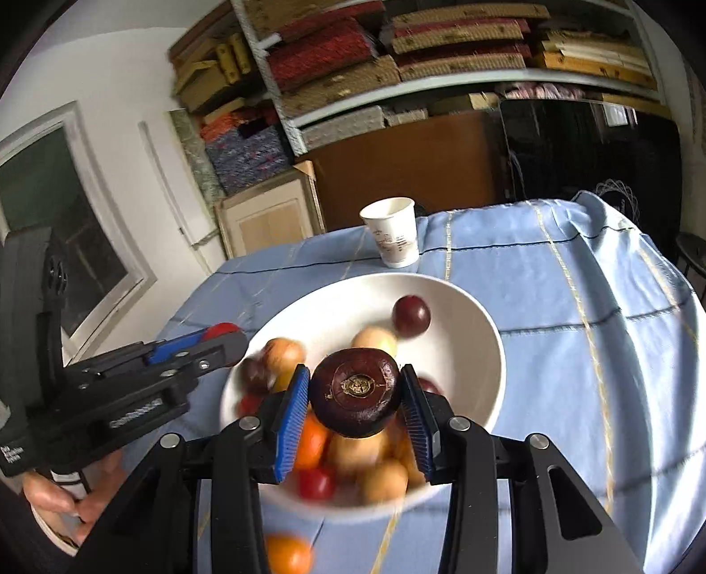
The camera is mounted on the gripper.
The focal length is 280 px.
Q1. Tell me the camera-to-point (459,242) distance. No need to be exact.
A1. The depth is 39 centimetres.

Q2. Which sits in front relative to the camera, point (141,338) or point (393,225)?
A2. Point (393,225) is nearer.

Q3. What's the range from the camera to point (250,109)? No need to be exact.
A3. 137 centimetres.

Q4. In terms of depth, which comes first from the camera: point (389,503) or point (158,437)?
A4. Point (389,503) is nearer the lens.

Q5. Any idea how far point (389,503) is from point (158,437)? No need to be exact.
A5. About 32 centimetres apart.

